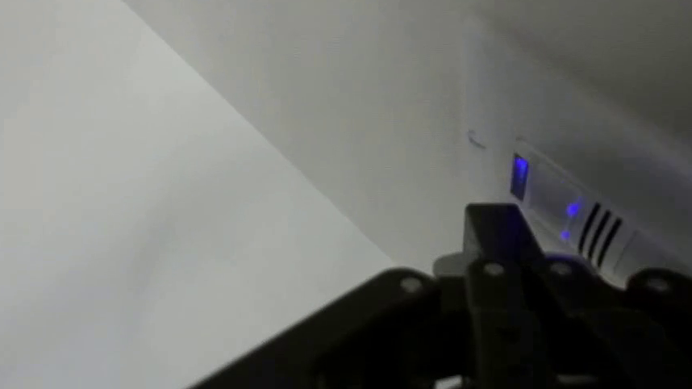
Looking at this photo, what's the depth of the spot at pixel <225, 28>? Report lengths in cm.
Close to 31.2 cm.
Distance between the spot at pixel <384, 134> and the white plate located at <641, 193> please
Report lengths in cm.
It's about 11.7 cm.
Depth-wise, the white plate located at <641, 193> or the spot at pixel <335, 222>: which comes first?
That would be the white plate located at <641, 193>.
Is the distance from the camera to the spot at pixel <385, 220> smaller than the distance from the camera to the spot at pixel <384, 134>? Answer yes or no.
No
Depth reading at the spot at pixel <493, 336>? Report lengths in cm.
Looks like 9.6 cm.
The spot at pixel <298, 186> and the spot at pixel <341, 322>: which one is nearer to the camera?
The spot at pixel <341, 322> is in front.
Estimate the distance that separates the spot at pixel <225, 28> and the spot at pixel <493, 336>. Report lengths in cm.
About 25.8 cm apart.
